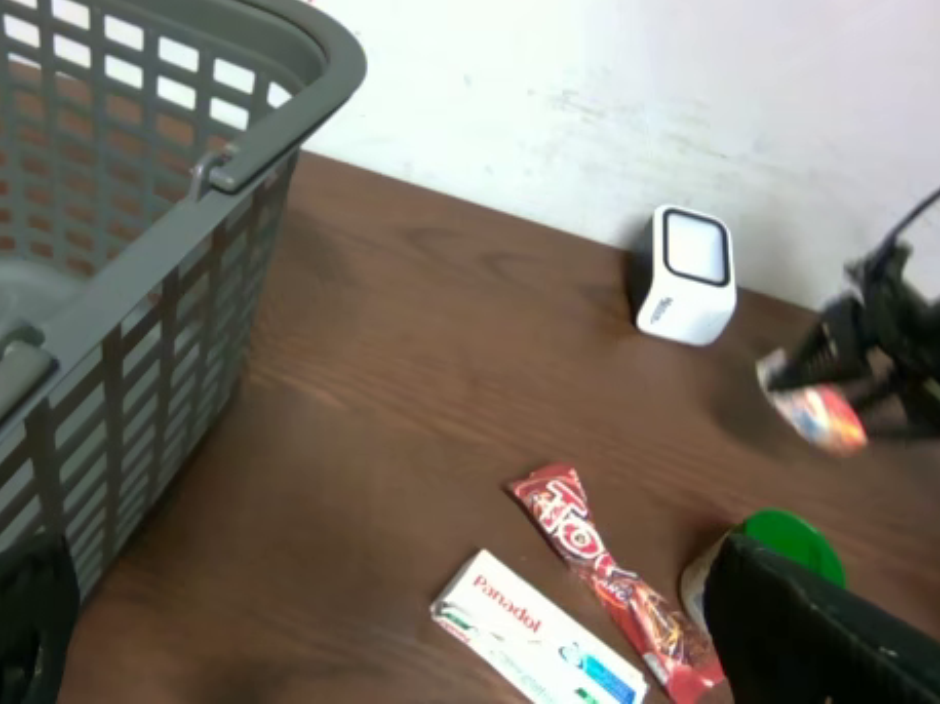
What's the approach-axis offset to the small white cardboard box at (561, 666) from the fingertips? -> 19.7 cm
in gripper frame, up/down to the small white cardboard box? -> 27.9 cm down
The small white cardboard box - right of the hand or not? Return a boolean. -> true
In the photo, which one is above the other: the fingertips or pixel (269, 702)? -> the fingertips
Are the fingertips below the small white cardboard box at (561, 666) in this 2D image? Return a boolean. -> false
